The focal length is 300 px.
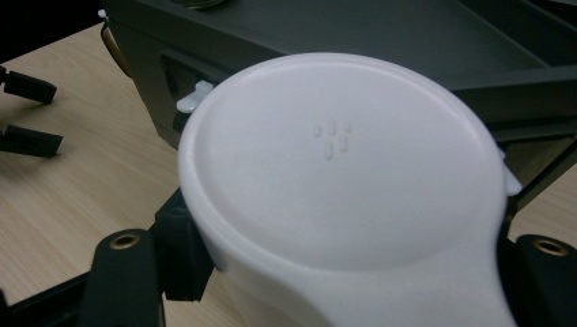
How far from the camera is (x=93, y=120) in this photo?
0.294 meters

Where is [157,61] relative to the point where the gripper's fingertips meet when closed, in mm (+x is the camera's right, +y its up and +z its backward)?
(-89, 68, -68)

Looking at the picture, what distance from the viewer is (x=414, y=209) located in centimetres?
6.7

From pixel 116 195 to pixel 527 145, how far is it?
0.265 metres

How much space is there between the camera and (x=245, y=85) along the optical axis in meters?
0.088

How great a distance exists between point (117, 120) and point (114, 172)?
71mm

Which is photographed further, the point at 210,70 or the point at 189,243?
the point at 210,70

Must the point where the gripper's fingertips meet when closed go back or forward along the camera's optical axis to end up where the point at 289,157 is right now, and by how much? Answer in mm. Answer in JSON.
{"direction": "back", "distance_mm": 37}

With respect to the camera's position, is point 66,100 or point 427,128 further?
point 66,100

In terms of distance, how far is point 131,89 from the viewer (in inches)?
12.92

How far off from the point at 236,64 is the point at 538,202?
0.762ft

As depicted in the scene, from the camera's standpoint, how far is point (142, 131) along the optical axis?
0.282m

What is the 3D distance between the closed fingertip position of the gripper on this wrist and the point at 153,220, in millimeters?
154

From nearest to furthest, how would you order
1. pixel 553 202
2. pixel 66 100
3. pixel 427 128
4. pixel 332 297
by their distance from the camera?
pixel 332 297
pixel 427 128
pixel 553 202
pixel 66 100

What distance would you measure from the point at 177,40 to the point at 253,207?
124 millimetres

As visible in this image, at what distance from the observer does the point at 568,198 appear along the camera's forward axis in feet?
0.710

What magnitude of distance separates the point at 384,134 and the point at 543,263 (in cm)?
4.4

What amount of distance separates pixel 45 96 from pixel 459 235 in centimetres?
38.6

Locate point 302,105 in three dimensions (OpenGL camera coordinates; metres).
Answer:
(0.004, 0.016, -0.084)

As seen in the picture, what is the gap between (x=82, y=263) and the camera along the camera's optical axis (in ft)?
0.644

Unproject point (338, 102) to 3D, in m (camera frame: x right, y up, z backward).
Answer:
(0.014, 0.017, -0.084)

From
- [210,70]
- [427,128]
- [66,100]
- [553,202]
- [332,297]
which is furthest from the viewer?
[66,100]

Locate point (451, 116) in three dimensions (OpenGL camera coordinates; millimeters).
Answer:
(44, 13, -80)

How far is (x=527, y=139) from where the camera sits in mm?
123

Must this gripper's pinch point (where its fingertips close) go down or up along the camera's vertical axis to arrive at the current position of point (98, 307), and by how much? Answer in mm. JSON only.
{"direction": "down", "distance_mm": 20}

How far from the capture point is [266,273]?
6.1 centimetres

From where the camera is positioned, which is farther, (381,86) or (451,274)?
(381,86)
